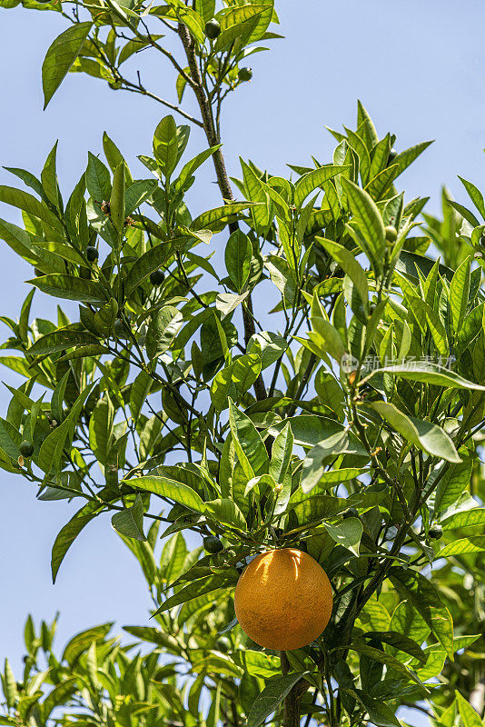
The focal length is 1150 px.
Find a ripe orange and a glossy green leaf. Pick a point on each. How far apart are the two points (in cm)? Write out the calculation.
Ripe orange: at (283, 599), depth ~ 86.9 cm
Glossy green leaf: at (367, 224), depth ~ 79.0 cm
Difference across the image ~ 27.8 cm
Depth difference = 86.9 - 79.0 = 7.9 cm
Total distance = sqrt(difference across the image**2 + depth difference**2) = sqrt(27.8**2 + 7.9**2) = 28.9 cm
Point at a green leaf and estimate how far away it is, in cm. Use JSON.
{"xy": [316, 432], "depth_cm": 90.5}
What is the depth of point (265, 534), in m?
0.906
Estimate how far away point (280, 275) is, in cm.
106.5
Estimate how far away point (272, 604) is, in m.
0.872
